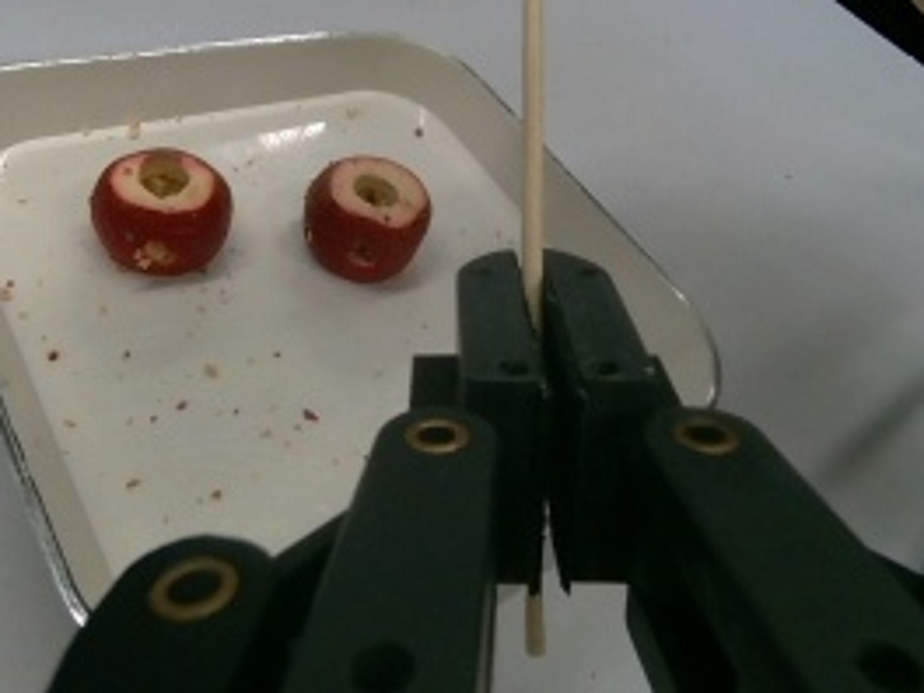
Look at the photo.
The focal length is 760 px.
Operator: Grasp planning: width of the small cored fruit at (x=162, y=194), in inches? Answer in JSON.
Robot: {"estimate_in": 1.1}
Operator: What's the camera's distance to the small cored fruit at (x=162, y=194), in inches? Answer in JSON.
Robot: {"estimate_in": 6.5}
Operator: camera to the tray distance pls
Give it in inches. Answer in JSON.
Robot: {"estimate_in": 6.0}
